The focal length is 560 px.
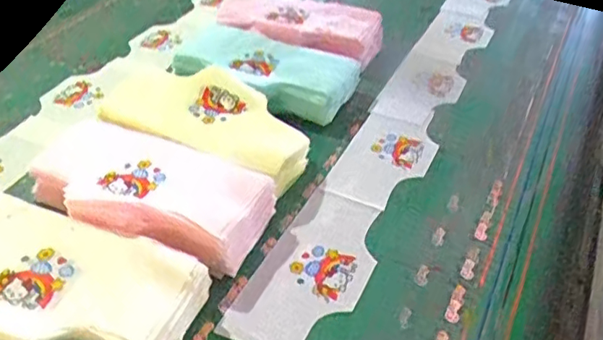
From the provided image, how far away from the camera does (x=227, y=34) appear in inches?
40.72

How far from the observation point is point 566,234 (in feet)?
2.66

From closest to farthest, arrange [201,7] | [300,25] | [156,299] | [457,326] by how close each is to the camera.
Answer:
1. [156,299]
2. [457,326]
3. [300,25]
4. [201,7]

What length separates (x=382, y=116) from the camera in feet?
3.32

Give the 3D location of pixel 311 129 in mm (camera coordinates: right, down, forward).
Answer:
(18, -71, 972)

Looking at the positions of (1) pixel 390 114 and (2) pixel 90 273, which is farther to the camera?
(1) pixel 390 114

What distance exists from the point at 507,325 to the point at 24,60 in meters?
0.99

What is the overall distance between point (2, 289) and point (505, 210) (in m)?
0.68

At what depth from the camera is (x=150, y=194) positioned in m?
0.73

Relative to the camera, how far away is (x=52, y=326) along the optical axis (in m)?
0.59

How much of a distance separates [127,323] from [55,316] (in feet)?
0.26

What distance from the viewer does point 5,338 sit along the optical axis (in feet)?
1.89

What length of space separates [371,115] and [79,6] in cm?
70.5

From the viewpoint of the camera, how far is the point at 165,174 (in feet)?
2.51

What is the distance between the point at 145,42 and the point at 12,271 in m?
0.67

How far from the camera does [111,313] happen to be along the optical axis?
23.65 inches

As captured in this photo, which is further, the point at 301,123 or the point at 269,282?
the point at 301,123

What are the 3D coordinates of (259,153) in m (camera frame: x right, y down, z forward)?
(-0.063, -0.025, 0.846)

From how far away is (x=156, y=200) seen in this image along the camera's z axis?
720 millimetres

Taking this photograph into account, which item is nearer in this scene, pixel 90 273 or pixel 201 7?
pixel 90 273

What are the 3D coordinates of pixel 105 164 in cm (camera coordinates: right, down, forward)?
(-27.5, -0.8, 78.6)

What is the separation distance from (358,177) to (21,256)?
488 millimetres

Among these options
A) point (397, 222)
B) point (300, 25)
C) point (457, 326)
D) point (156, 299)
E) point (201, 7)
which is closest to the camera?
point (156, 299)
